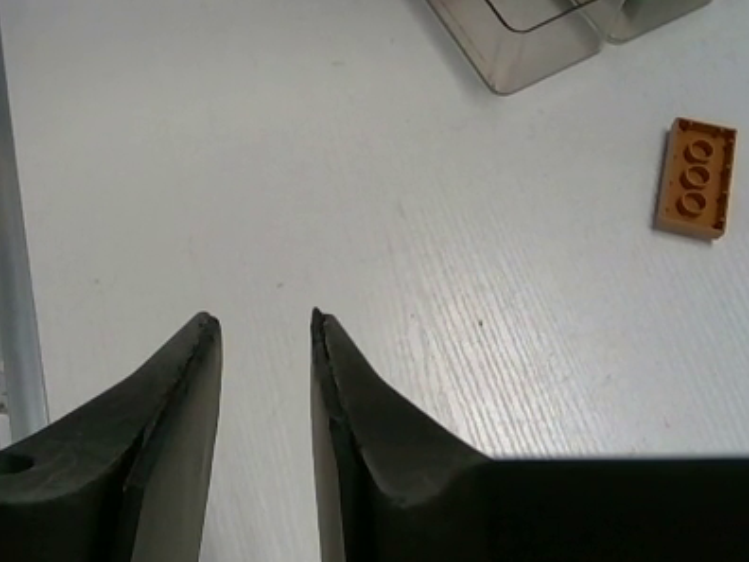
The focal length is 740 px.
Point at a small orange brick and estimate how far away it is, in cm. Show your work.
Position in the image: (696, 180)
Edge pixels: (662, 173), (731, 185)
Size in the image = sqrt((731 - 662)**2 + (185 - 173)**2) = 70 px
Real size ~ 3.6 cm
Depth = focal length * real size / size in the image = 740 * 3.6 / 70 = 38.1 cm
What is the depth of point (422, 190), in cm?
41.4
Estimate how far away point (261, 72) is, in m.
0.45
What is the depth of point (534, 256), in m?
0.39
